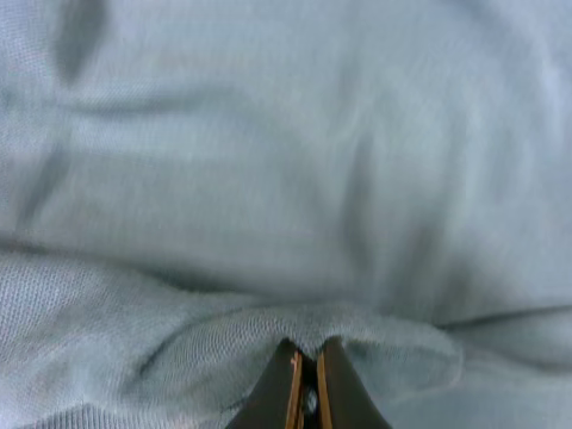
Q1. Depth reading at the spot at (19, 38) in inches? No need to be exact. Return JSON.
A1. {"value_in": 6}

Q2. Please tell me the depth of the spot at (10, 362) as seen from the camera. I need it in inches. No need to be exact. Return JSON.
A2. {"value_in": 6}

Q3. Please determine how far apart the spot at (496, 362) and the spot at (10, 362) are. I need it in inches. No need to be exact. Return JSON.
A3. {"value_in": 9}

